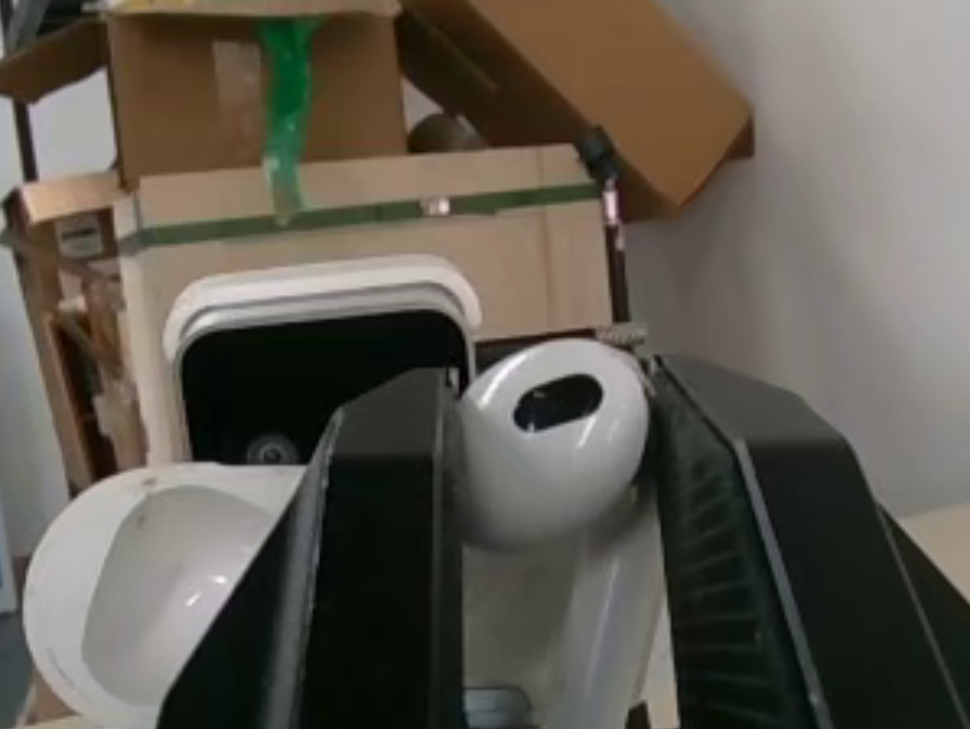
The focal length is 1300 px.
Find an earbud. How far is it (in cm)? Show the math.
Pixel: (551, 444)
Edges: (553, 340), (553, 541)
Size in the image = 541 − 340 = 201 px
Physical size ≈ 1.5 cm
Distance = focal length × physical size ÷ size in the image = 1300 × 1.5 ÷ 201 = 9.7 cm
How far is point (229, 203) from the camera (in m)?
1.012
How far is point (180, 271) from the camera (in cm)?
101.0
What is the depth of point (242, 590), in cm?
7.0
